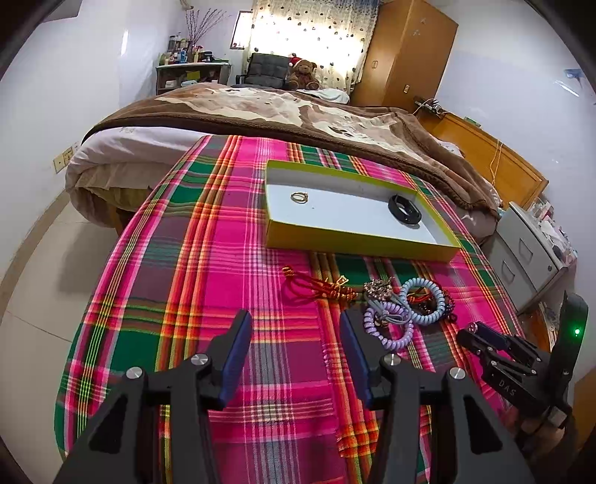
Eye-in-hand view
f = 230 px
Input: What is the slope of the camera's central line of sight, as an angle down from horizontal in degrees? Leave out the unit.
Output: 41
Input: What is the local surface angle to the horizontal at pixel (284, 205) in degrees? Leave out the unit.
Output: 1
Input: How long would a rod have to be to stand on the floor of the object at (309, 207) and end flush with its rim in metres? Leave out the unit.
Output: 0.03
